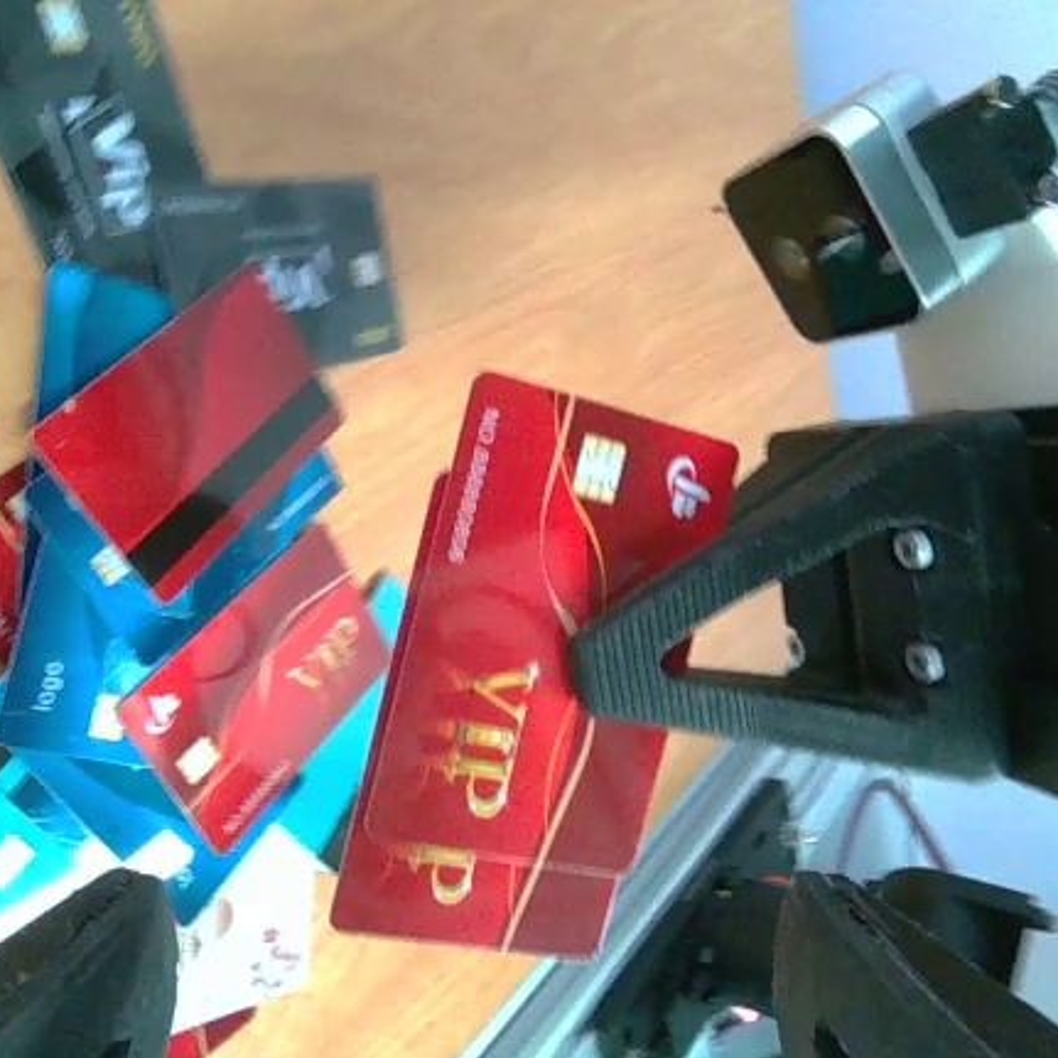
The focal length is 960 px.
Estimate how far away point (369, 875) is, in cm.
17.4
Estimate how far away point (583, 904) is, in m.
0.19
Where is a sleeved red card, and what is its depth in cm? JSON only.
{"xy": [190, 435], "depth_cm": 25.1}
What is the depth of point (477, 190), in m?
0.34
